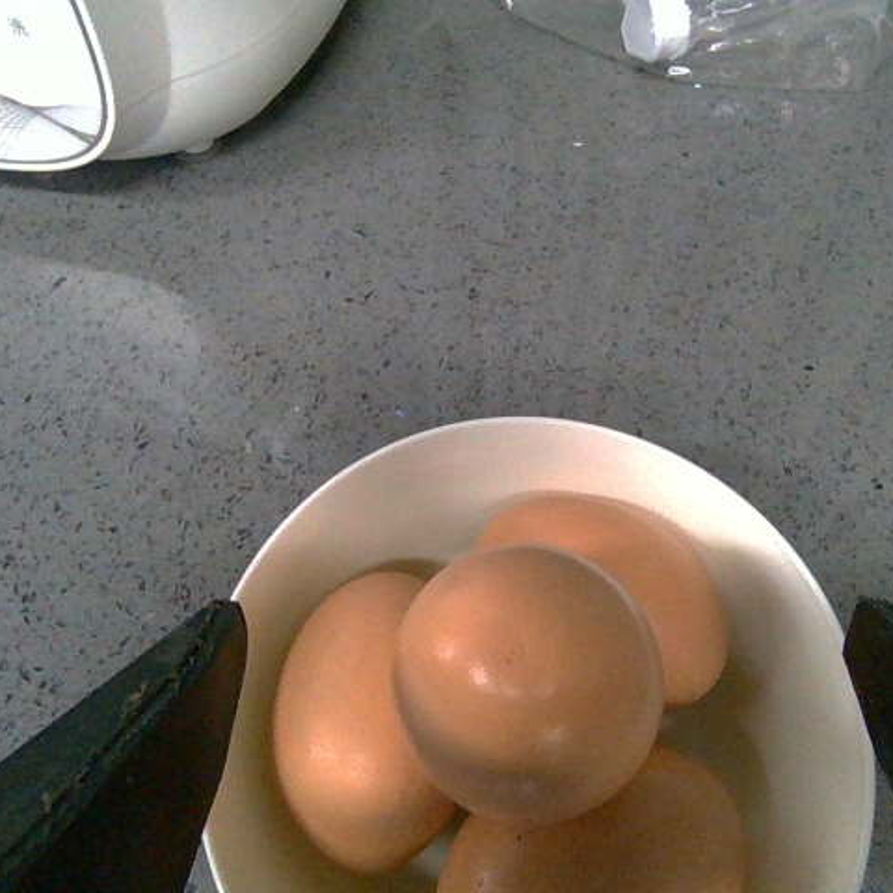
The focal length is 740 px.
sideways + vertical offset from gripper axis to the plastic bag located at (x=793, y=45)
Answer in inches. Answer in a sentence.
The in-plane displacement from the gripper axis to the plastic bag located at (x=793, y=45) amounts to 4.9 in to the right and 2.5 in up.
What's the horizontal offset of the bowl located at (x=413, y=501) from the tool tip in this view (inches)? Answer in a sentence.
Laterally, the bowl located at (x=413, y=501) lies away from the gripper tips by 0.8 in to the left.
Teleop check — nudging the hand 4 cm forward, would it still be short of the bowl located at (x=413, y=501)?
Yes.
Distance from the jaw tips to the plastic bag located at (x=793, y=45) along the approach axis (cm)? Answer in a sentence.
Along where the gripper points, the separation between its tips and the plastic bag located at (x=793, y=45) is 27.0 cm.
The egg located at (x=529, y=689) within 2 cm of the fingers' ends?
Yes.
